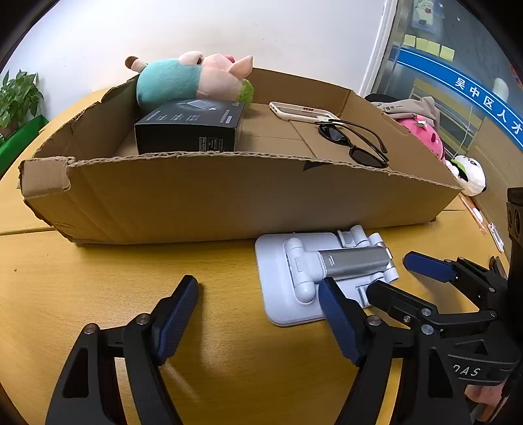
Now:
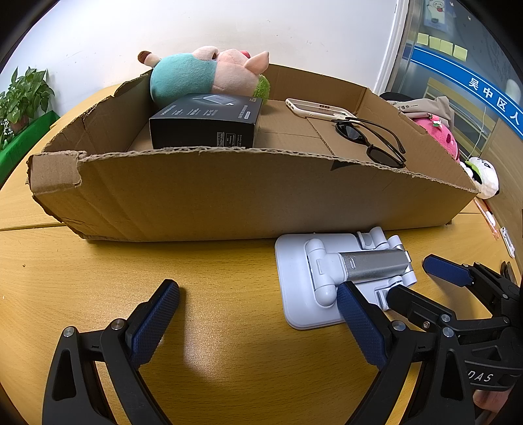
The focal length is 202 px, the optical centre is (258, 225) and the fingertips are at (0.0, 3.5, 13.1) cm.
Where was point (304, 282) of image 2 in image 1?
[284, 280]
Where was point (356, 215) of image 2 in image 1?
[335, 214]
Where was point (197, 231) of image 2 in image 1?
[179, 232]
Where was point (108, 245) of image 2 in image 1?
[95, 248]
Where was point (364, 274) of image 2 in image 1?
[343, 271]
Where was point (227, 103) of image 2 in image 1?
[210, 108]
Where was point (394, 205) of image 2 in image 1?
[371, 202]
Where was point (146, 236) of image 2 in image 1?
[132, 238]
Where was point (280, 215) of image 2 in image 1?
[257, 215]
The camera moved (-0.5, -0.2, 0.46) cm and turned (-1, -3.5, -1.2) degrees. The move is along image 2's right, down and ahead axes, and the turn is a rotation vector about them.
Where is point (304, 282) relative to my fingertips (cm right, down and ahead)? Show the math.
Same point in image 1: (284, 280)
Lens distortion: small
With the camera's turn undone = (284, 280) rotated by (1, 3.5, 1.2) degrees = (295, 277)
Parallax in x = 295 - 304 = -9 px, too small to triangulate
Depth: about 11.2 cm
Right of the camera: about 2.7 cm
Down from the camera: about 3.3 cm
From the fingertips = (right, down, depth) - fingertips = (2.7, 3.3, 11.2) - (0.0, 3.5, 13.1) = (2.7, -0.2, -1.9) cm
Between the fingers? maybe
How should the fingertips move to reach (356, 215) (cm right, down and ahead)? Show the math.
Same point in image 1: (335, 214)
Lens distortion: small
With the camera's turn undone = (335, 214) rotated by (1, 3.5, 1.2) degrees = (350, 212)
Parallax in x = 350 - 356 = -6 px, too small to triangulate
Depth: about 12.4 cm
Right of the camera: about 6.6 cm
Down from the camera: about -0.7 cm
From the fingertips = (right, down, depth) - fingertips = (6.6, -0.7, 12.4) - (0.0, 3.5, 13.1) = (6.6, -4.2, -0.7) cm
Between the fingers? no
